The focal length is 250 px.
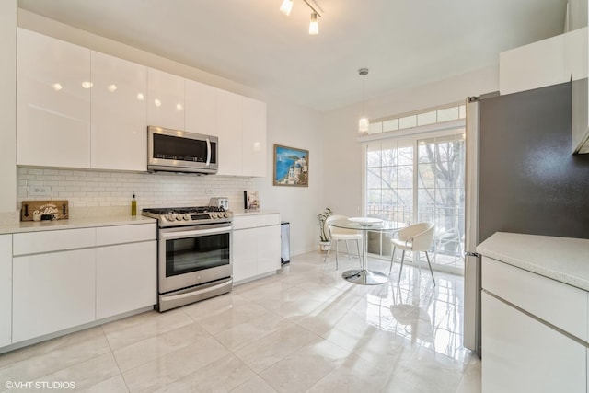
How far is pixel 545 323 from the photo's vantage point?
0.97m

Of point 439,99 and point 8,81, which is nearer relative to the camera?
point 8,81

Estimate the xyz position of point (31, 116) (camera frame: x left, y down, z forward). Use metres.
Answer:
(2.20, -0.67, 2.11)

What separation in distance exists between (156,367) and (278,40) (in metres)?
3.18

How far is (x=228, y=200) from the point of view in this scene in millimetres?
3795

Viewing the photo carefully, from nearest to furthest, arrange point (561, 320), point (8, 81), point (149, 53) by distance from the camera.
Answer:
point (561, 320), point (8, 81), point (149, 53)

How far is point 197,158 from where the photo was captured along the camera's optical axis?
9.96ft

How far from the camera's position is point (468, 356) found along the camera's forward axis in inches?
73.9

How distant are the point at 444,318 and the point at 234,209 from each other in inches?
115

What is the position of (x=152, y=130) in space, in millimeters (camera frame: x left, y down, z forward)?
(1522, -709, 2703)

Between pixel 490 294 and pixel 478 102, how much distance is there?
4.51 ft

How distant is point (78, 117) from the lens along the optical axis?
2.31 m

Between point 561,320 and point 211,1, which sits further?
point 211,1

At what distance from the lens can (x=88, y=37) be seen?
265cm

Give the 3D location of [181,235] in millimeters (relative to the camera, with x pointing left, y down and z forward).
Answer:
(1186, 407, 2656)

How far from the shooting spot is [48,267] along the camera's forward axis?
2.00 meters

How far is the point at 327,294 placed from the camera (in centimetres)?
301

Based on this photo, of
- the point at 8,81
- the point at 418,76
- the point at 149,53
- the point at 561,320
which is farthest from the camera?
the point at 418,76

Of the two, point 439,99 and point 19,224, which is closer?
point 19,224

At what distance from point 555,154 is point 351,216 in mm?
3344

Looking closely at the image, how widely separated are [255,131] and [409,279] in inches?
119

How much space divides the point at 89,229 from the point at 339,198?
12.7ft

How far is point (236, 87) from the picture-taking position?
388 cm
